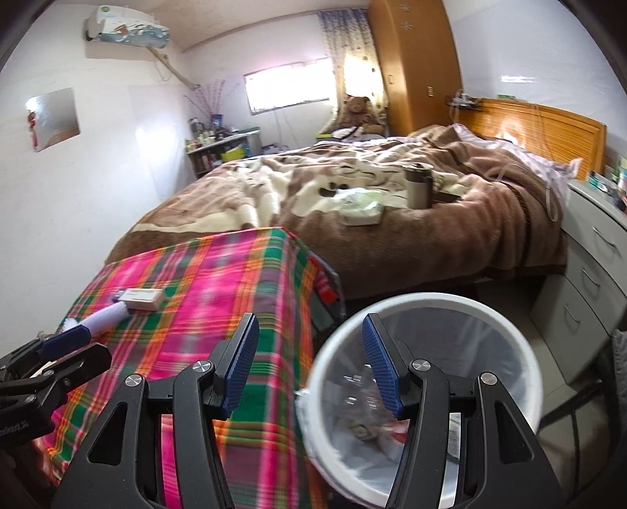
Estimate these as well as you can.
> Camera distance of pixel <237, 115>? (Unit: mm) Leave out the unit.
2289
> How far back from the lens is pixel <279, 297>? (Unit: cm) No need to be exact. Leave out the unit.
33
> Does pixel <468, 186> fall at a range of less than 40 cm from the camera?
No
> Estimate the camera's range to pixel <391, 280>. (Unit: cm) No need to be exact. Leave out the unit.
56
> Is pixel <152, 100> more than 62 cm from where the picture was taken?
Yes
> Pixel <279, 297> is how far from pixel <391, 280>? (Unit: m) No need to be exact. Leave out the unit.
0.33
